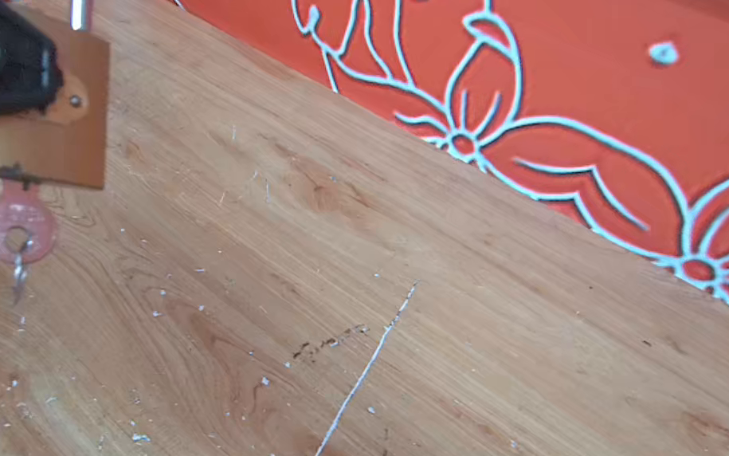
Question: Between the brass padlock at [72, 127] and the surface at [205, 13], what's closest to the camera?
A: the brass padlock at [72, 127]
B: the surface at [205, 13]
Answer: A: the brass padlock at [72, 127]

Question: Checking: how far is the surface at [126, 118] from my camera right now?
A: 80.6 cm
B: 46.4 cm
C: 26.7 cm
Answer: B: 46.4 cm

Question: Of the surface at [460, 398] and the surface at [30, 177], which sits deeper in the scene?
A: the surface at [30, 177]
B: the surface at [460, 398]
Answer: B: the surface at [460, 398]

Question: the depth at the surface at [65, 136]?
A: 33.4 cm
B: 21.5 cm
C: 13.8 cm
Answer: C: 13.8 cm

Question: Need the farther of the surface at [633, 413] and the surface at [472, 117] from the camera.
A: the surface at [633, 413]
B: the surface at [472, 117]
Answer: B: the surface at [472, 117]

